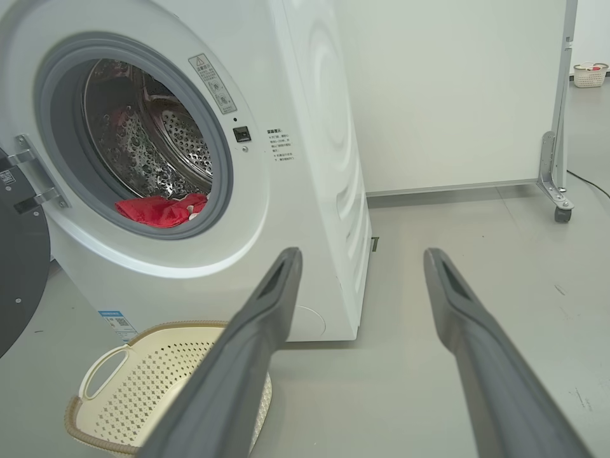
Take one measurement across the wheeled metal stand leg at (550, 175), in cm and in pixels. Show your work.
Physical span ≈ 24.4 cm
Opposite edges: (542, 142), (562, 222)
Apparent span = sqrt((562 - 542)^2 + (222 - 142)^2) = 82 px
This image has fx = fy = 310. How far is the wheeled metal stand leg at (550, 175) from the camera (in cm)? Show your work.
Depth = focal length * physical span / apparent span = 310 * 24.4 / 82 = 92.2 cm
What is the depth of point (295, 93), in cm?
38.4
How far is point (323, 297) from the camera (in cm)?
55.0
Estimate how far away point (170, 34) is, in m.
0.37
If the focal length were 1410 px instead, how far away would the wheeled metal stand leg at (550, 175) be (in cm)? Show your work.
Depth = focal length * physical span / apparent span = 1410 * 24.4 / 82 = 419.6 cm
